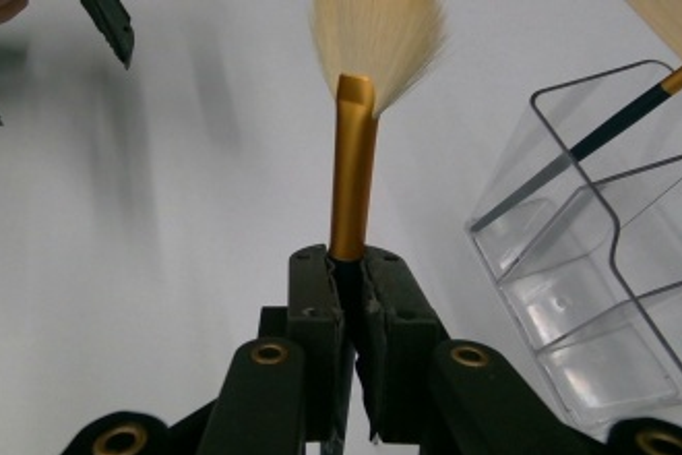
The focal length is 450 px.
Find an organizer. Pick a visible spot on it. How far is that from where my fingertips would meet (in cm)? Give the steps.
Where the fingertips would meet: pixel (332, 274), depth ≈ 11.2 cm
Organizer: pixel (627, 311), depth ≈ 15.6 cm
Ahead = object depth − fingertip depth = 15.6 − 11.2 = 4.4 cm
Right of the fingertips ≈ 10.7 cm
Down from the fingertips ≈ 1.5 cm
Distance = √(ahead² + right² + down²) = √(4.4² + 10.7² + 1.5²) = 11.7 cm
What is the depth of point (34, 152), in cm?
31.9
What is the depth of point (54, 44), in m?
0.369
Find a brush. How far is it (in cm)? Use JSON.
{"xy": [352, 174], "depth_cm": 8.8}
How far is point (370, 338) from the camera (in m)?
0.081
